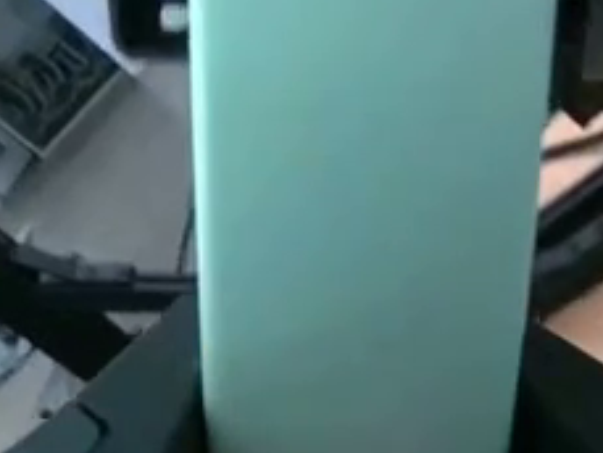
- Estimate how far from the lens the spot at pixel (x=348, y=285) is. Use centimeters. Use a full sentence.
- In this image, the depth of the spot at pixel (x=348, y=285) is roughly 7.4 centimeters.
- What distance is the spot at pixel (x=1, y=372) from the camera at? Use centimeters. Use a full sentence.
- The spot at pixel (x=1, y=372) has a depth from the camera of 350.4 centimeters.
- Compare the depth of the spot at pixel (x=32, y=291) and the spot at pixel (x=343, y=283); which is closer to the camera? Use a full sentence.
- Between the spot at pixel (x=32, y=291) and the spot at pixel (x=343, y=283), the one more in the foreground is the spot at pixel (x=343, y=283).
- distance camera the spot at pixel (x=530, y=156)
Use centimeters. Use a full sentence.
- From where the picture was taken, the spot at pixel (x=530, y=156) is about 7.0 centimeters away.
